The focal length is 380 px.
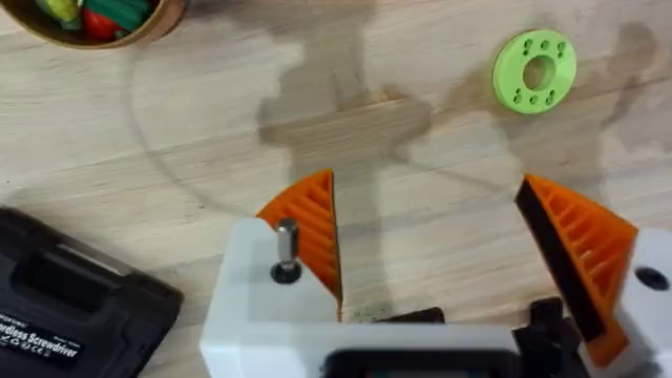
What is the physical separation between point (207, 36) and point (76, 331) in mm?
337

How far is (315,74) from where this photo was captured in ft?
1.352

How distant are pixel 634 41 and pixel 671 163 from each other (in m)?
0.165

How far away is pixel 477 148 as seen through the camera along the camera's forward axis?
462mm

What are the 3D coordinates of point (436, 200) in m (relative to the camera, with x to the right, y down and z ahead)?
(0.128, 0.009, 0.473)

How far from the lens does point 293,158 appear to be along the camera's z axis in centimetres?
43.2

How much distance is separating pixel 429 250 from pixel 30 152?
0.460 metres

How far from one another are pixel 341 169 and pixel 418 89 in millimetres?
127

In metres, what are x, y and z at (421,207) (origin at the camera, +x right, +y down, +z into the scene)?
(0.110, 0.018, 0.473)

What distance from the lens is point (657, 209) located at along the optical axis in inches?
19.92

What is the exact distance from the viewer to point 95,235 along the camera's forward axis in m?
0.428

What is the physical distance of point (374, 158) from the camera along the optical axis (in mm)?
450

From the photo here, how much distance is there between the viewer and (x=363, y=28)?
408mm

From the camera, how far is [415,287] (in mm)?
491

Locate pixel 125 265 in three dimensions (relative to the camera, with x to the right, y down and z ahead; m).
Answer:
(-0.238, 0.083, 0.438)

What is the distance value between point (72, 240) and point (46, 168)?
83mm

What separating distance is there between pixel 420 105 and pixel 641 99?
0.925ft

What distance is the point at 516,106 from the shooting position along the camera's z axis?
1.410 ft
